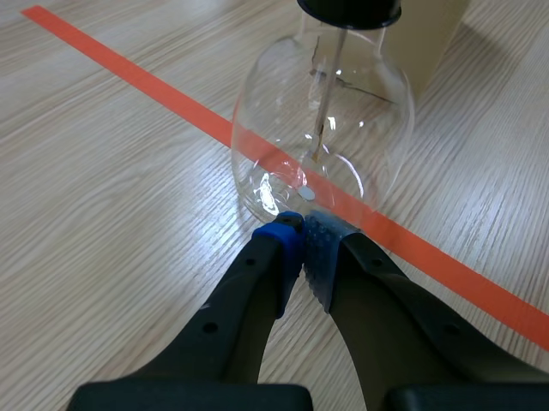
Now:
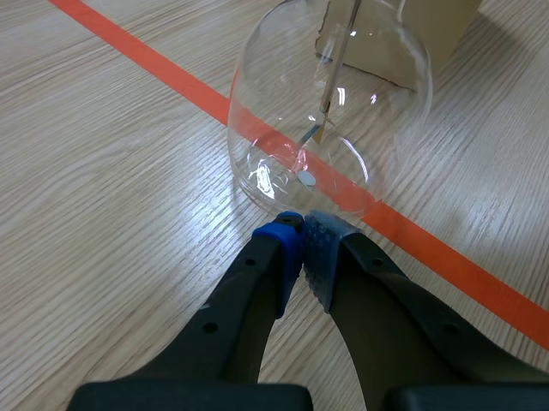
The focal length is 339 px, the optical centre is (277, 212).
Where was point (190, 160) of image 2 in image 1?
[198, 182]
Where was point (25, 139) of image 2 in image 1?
[46, 170]
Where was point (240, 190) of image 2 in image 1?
[245, 208]
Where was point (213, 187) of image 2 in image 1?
[220, 207]
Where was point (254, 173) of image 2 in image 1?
[257, 190]
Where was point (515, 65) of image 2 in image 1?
[499, 73]
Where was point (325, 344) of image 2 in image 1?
[329, 348]
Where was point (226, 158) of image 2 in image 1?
[231, 178]
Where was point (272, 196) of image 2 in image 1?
[274, 212]
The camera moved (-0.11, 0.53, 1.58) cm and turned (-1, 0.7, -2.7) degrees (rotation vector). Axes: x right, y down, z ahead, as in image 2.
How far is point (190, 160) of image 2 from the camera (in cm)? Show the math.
In image 1: (198, 182)
Lens distortion: small
With the camera's turn undone = (198, 182) rotated by (1, -0.7, 2.7) degrees = (195, 172)
Shift in y = 172 - 160 = 12 px
Pixels from centre = 172 - 212 = -40 px
Depth = (focal length * move down - pixels from centre * move ahead) / shift = (339 * 0.53 - (-40) * 1.58) / 12 = (179.67 - (-63.2)) / 12 = 242.87 / 12 = 20.2 cm
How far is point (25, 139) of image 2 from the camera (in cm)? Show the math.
In image 1: (46, 170)
Lens distortion: small
With the camera's turn undone = (46, 170) rotated by (1, -0.7, 2.7) degrees = (42, 153)
Shift in x = 42 - 25 = 17 px
Pixels from centre = 42 - 277 = -235 px
Depth = (focal length * move right - pixels from centre * move ahead) / shift = (339 * (-0.11) - (-235) * 1.58) / 17 = (-37.29 - (-371.3)) / 17 = 334.01 / 17 = 19.6 cm
